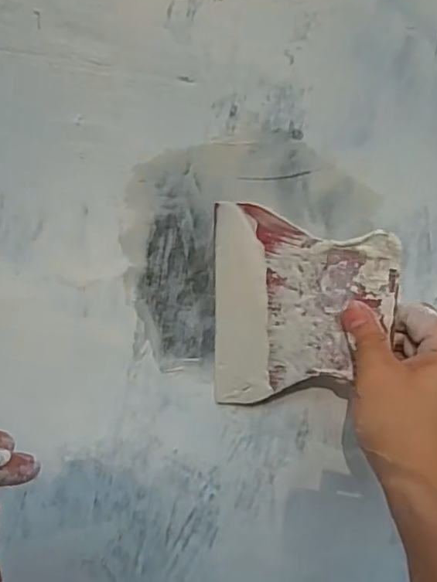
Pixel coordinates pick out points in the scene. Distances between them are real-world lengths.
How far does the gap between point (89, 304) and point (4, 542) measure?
156mm

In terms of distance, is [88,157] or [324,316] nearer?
[88,157]

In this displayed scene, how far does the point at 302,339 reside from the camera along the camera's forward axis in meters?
0.35

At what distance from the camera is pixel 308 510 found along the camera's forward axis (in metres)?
0.40

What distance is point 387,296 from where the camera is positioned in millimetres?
325

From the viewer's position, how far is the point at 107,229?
321mm

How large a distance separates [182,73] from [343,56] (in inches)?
3.82

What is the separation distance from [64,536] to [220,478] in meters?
0.10

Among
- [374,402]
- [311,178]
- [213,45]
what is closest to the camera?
[374,402]

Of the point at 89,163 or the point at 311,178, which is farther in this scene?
the point at 311,178

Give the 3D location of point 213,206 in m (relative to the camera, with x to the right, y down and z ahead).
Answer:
(-0.003, -0.048, 0.338)

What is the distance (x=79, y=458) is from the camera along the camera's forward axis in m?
0.34

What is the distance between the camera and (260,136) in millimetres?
338

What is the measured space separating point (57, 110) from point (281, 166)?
0.13 meters

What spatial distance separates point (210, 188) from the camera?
335 mm

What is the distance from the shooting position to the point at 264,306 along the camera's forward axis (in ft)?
1.13

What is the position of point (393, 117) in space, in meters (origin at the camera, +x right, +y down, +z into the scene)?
(0.106, -0.105, 0.363)

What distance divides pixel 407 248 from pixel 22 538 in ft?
1.00

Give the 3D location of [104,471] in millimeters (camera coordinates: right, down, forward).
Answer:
(-71, 112, 348)

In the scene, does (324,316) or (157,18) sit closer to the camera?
(157,18)

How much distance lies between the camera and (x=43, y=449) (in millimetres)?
334

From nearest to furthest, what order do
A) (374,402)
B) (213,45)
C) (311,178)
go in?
1. (374,402)
2. (213,45)
3. (311,178)

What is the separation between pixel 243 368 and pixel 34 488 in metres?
0.15
